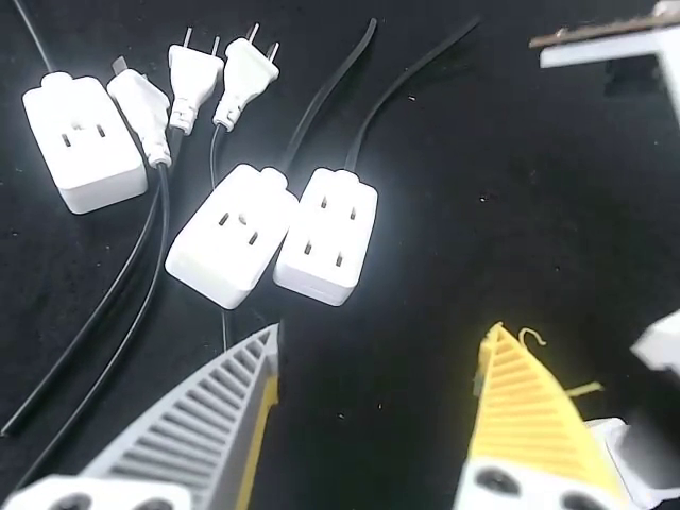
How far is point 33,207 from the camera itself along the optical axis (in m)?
0.184

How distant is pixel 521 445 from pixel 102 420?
0.425 ft

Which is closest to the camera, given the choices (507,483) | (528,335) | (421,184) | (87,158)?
(507,483)

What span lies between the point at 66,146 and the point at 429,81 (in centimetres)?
18.0

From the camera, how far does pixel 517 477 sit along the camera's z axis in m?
0.074

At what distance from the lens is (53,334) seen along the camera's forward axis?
0.542ft

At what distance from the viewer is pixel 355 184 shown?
0.195 meters

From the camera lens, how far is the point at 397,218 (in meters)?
0.216

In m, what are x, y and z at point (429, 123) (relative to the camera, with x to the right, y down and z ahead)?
(0.052, -0.064, 0.246)

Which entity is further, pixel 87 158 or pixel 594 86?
pixel 594 86

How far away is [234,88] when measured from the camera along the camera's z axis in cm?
21.7

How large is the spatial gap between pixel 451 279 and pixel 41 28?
219mm

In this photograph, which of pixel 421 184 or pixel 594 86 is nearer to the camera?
pixel 421 184

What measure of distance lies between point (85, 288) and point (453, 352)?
140mm

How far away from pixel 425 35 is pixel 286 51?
0.277 ft

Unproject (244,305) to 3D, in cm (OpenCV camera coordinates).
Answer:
(-3.1, 2.1, 18.3)

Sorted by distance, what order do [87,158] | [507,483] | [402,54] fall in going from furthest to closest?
1. [402,54]
2. [87,158]
3. [507,483]

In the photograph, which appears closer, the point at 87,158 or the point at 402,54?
the point at 87,158

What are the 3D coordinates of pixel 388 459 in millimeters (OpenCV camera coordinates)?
(21, 73, 169)

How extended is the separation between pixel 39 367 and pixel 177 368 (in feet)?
0.143

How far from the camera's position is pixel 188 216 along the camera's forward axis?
195 mm

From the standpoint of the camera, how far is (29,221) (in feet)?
0.594

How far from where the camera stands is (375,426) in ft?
0.568
